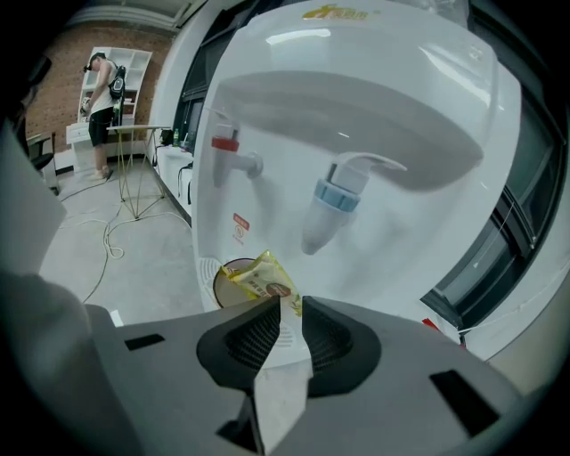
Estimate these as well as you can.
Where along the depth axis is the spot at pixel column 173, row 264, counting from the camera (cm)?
Roughly 68.9 centimetres.

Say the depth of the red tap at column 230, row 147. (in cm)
Roughly 10.6 centimetres.

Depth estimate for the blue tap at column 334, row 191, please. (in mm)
Roughly 64 millimetres.

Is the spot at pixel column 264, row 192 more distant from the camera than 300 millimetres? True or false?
False.

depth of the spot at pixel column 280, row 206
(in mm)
Roughly 149 millimetres.

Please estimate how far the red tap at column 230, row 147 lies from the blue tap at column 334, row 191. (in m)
Roughly 0.103 metres.

